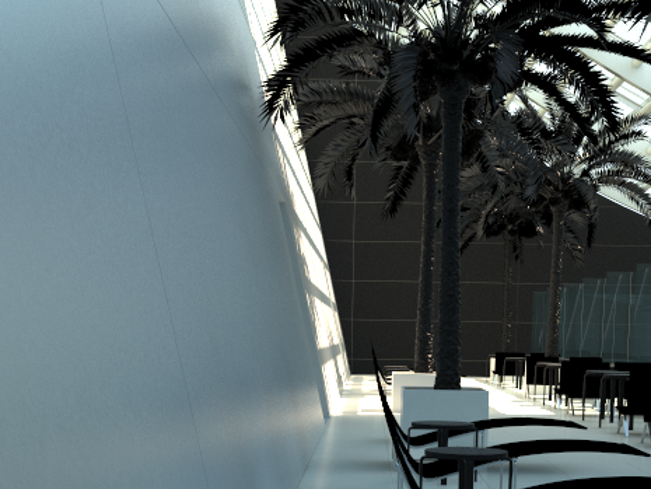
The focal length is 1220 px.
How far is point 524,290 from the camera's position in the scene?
39.2 m

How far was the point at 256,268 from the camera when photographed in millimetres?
10693

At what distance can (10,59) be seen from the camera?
362 centimetres

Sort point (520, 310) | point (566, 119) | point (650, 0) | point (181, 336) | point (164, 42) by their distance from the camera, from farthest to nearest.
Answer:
point (520, 310) → point (566, 119) → point (650, 0) → point (164, 42) → point (181, 336)

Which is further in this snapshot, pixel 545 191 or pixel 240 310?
pixel 545 191

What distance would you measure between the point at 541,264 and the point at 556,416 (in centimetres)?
1995

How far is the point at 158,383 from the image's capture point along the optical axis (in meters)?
4.73

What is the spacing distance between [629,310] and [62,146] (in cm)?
2248

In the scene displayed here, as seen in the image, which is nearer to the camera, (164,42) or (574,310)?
(164,42)

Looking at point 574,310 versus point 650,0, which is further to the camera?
point 574,310

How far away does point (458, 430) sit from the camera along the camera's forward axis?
11609 mm

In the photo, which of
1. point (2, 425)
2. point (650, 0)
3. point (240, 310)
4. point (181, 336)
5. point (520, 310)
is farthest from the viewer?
point (520, 310)

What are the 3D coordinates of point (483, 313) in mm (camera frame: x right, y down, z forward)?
(5048, 2185, 39210)

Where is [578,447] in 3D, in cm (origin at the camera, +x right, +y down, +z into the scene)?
(188, 149, 891)

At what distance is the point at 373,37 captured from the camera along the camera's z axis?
14.5 meters

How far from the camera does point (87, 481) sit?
3297mm

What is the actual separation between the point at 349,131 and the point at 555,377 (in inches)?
278

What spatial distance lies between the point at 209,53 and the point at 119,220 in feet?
19.8

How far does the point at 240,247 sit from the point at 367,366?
98.5 ft

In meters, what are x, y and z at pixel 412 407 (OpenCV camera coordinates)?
(1.01, 1.87, 14.08)

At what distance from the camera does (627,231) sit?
39226 mm

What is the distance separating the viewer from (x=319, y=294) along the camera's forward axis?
25431mm

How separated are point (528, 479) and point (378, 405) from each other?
37.2 ft
